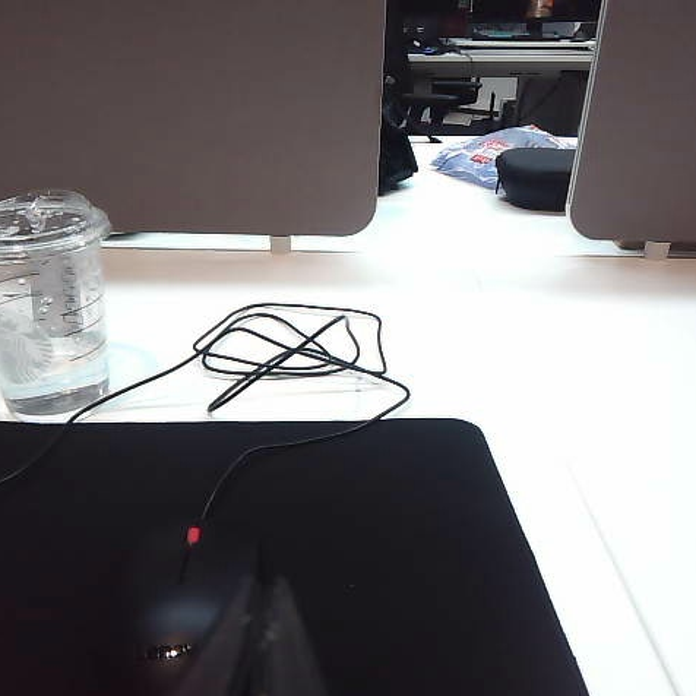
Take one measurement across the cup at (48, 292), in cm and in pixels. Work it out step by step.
Physical size ≈ 13.5 cm
Edges: (6, 199), (96, 398)
Apparent size = sqrt((96 - 6)^2 + (398 - 199)^2) = 218 px
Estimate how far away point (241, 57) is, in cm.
62.6
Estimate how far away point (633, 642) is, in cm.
28.4
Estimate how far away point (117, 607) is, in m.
0.278
